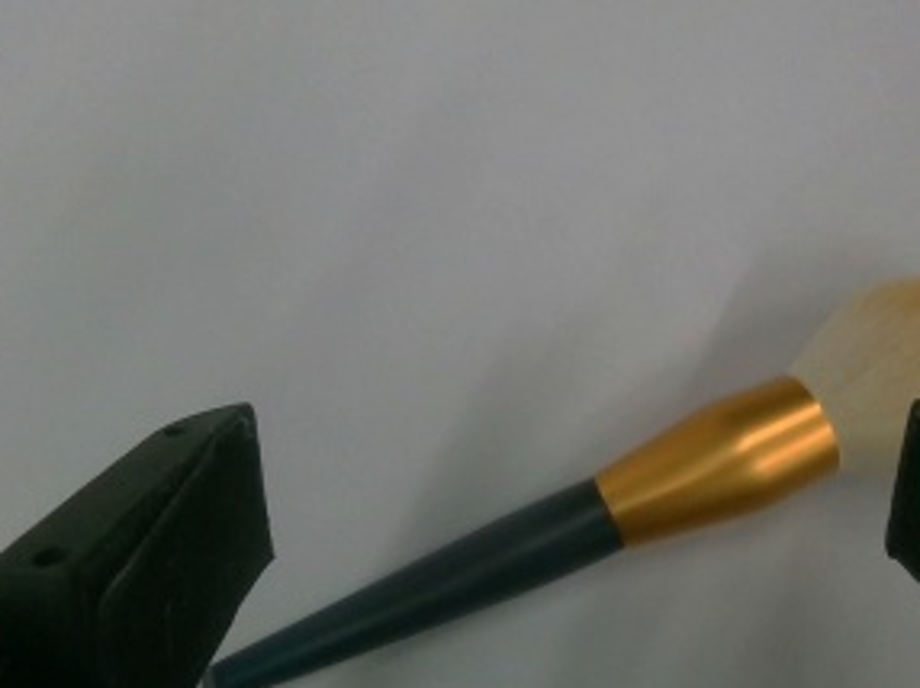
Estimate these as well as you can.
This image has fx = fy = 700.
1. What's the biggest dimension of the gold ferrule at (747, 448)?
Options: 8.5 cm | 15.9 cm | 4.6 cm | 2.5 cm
4.6 cm
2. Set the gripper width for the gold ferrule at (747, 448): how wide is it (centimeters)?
2.2 cm.
